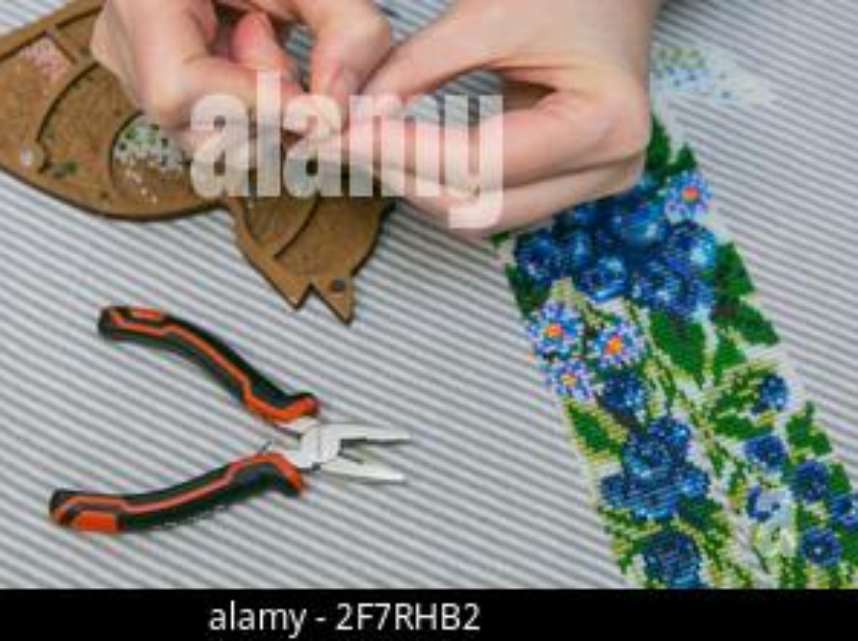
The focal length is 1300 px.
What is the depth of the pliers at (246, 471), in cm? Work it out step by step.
Opposite edges: (49, 516), (406, 437)
Real span parallel to the image plane ~ 15.5 cm
Span in pixels = sqrt((406 - 49)**2 + (516 - 437)**2) = 366 px
Depth = focal length * real span / span in pixels = 1300 * 15.5 / 366 = 55.1 cm
